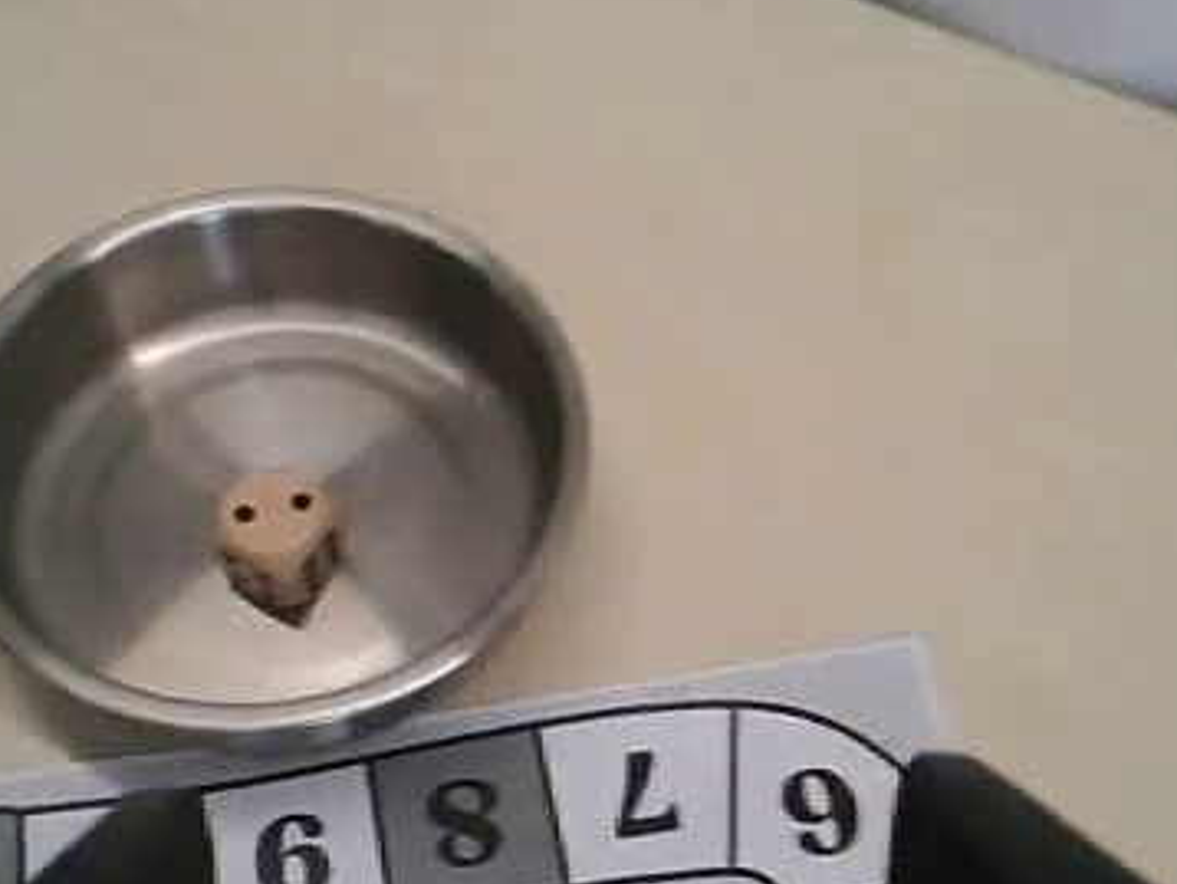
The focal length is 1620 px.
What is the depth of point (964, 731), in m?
0.438
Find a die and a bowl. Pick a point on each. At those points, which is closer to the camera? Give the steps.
Die: pixel (281, 520), depth: about 43.5 cm
Bowl: pixel (333, 340), depth: about 50.4 cm
Compare the depths: 43.5 < 50.4
Closer to the camera: die
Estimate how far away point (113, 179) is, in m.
0.551
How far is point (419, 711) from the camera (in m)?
0.442
